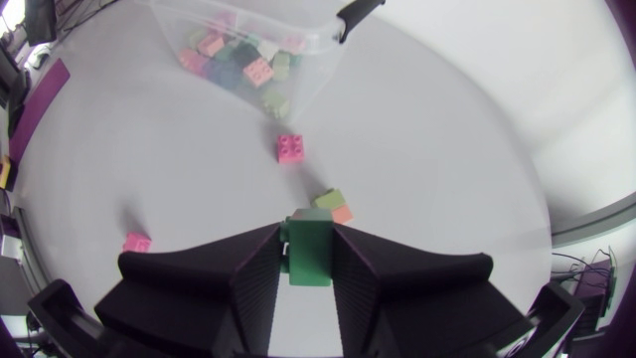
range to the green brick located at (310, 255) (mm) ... 92
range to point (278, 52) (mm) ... 173
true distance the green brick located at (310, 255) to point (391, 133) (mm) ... 284
